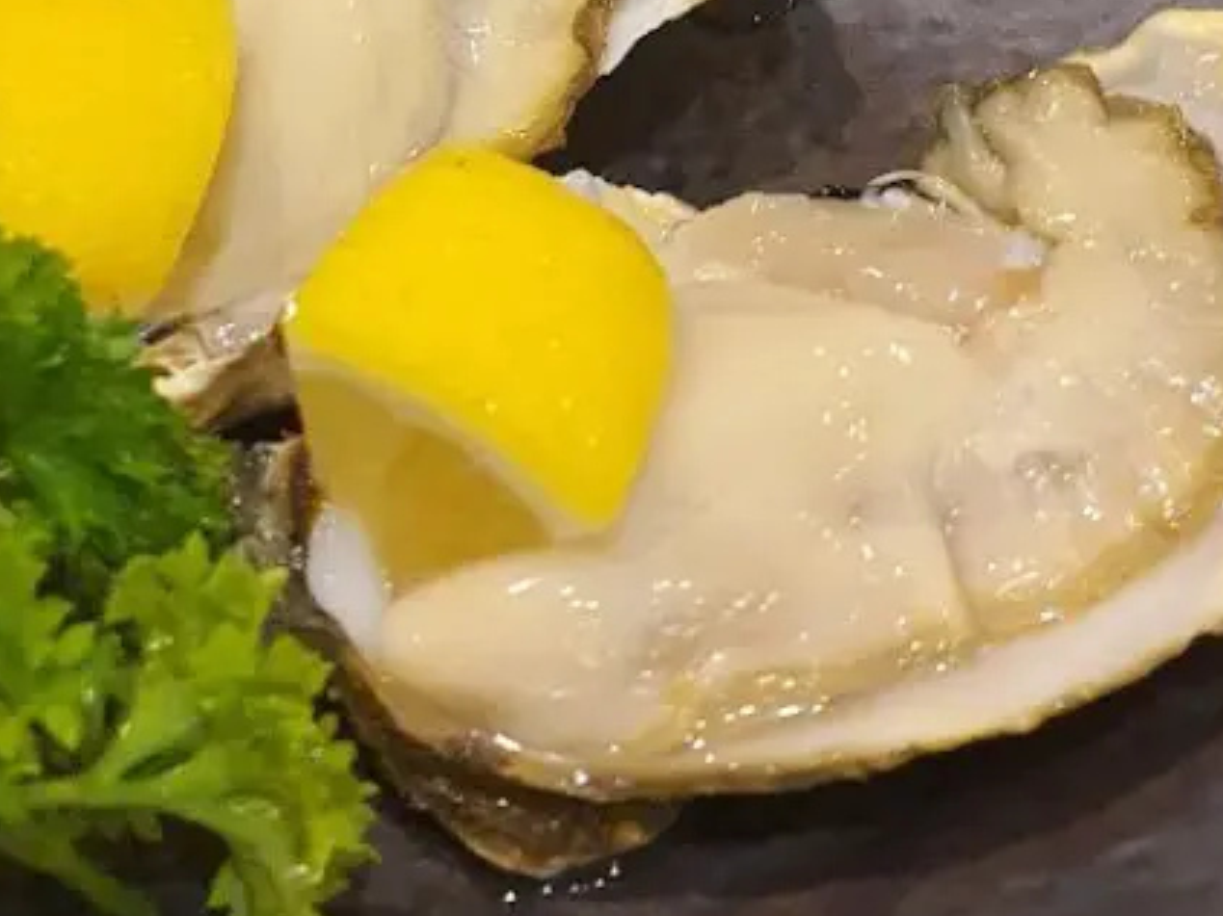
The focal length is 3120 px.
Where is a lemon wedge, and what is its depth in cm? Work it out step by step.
Pixel: (481, 362)
Edges: (429, 576), (521, 166)
Size in the image = √((521 - 429)² + (576 - 166)²) = 420 px
Physical size ≈ 3.7 cm
Depth = focal length × physical size / size in the image = 3120 × 3.7 / 420 = 27.5 cm
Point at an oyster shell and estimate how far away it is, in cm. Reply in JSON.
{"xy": [357, 10], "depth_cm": 33.4}
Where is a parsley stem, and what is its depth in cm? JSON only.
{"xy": [59, 868], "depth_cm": 26.0}
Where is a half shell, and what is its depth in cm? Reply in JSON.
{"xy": [941, 443], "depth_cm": 28.4}
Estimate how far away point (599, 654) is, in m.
0.27
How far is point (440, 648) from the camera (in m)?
0.27
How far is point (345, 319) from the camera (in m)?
0.27
